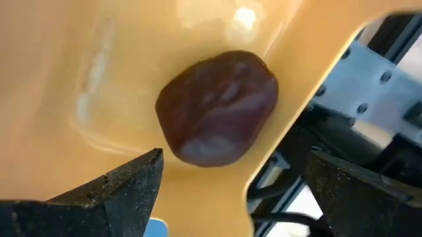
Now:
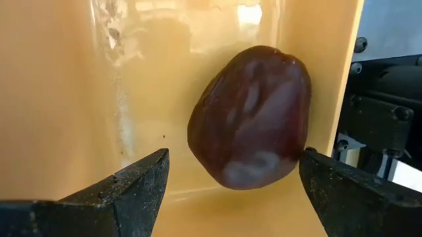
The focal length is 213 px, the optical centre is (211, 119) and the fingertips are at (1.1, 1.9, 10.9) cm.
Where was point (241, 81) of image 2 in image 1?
[227, 74]
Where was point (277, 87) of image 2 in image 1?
[254, 92]
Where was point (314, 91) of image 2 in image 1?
[276, 107]
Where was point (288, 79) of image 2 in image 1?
[264, 91]
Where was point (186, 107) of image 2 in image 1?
[168, 73]
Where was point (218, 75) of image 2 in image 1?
[209, 59]
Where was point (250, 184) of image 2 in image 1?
[195, 159]
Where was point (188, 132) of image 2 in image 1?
[160, 96]
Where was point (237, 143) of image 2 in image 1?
[204, 122]
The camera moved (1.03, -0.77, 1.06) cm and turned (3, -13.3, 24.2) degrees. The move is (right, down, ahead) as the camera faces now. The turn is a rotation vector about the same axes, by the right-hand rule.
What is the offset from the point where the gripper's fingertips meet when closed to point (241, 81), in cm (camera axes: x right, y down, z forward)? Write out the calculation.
Same point in image 1: (227, 74)
Lens distortion: small
With the camera's turn undone = (227, 74) rotated by (-3, 13.3, -24.2) degrees = (258, 71)
Shift in x = 258 − 241 = 17 px
Pixels from centre = 258 − 211 = 47 px
Depth = (focal length × move right − pixels from centre × move ahead) ÷ shift = (213 × 1.03 − 47 × 1.06) ÷ 17 = (219.39 − 49.82) ÷ 17 = 169.57 ÷ 17 = 10.0 cm
Right of the camera = (x − centre x) × depth ÷ focal length = (241 − 211) × 10.0 ÷ 213 = 1.4 cm
Down from the camera = (y − centre y) × depth ÷ focal length = (81 − 119) × 10.0 ÷ 213 = -1.8 cm
From the fingertips = (right, down, depth) − fingertips = (1.4, -1.8, 10.0) − (1.1, 1.9, 10.9) = (0.3, -3.7, -0.9) cm
Between the fingers? no
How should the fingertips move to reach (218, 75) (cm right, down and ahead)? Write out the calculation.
Same point in image 1: (209, 59)
Lens distortion: small
With the camera's turn undone = (209, 59) rotated by (-3, 13.3, -24.2) degrees = (235, 66)
Shift in x = 235 − 218 = 17 px
Pixels from centre = 235 − 211 = 24 px
Depth = (focal length × move right − pixels from centre × move ahead) ÷ shift = (213 × 1.03 − 24 × 1.06) ÷ 17 = (219.39 − 25.44) ÷ 17 = 193.95 ÷ 17 = 11.4 cm
Right of the camera = (x − centre x) × depth ÷ focal length = (218 − 211) × 11.4 ÷ 213 = 0.4 cm
Down from the camera = (y − centre y) × depth ÷ focal length = (75 − 119) × 11.4 ÷ 213 = -2.4 cm
From the fingertips = (right, down, depth) − fingertips = (0.4, -2.4, 11.4) − (1.1, 1.9, 10.9) = (-0.7, -4.3, 0.5) cm
Between the fingers? no
